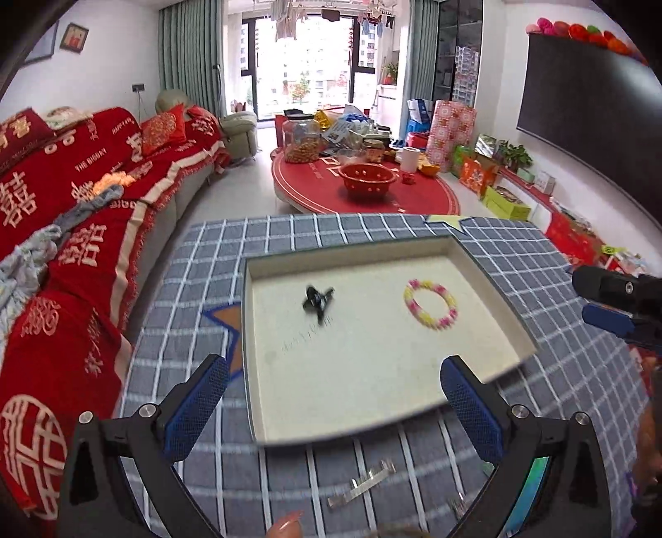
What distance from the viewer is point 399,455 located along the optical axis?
0.170 metres

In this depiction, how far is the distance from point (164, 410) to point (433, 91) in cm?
366.5

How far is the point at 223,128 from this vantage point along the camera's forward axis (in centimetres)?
177.7

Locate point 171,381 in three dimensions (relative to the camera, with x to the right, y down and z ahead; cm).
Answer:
(-16.4, 9.9, 20.6)

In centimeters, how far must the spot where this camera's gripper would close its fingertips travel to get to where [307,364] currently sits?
11.0

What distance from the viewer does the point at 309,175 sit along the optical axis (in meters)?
0.881

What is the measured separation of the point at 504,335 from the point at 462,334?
0.204 feet

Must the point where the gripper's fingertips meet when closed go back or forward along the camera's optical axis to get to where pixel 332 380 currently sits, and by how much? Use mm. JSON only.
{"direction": "forward", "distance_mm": 88}

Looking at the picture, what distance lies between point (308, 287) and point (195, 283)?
0.540ft

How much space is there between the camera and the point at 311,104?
3.582m

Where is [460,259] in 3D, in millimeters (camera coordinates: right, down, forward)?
(179, -33, 331)

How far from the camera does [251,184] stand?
6.136ft

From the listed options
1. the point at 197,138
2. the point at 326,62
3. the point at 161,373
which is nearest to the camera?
the point at 161,373

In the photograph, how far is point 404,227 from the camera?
1.359 feet

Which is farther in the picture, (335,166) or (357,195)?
(335,166)

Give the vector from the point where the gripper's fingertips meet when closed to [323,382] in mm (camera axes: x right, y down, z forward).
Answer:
(-9, 54, 86)

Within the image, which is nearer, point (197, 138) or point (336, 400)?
point (336, 400)

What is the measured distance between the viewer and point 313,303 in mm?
268

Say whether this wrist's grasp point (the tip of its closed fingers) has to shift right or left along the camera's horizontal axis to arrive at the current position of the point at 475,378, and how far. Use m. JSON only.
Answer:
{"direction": "right", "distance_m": 0.054}

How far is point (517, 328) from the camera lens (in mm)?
237

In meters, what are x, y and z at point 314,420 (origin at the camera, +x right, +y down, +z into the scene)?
(-0.016, 0.115, 0.192)

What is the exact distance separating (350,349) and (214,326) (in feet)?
0.491

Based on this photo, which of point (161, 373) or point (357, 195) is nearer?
point (161, 373)

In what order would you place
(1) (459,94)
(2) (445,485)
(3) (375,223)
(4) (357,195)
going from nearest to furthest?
(2) (445,485) < (3) (375,223) < (4) (357,195) < (1) (459,94)

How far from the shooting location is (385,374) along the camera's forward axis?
0.224m

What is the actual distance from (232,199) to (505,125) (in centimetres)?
262.8

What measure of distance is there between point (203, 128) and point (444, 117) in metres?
2.129
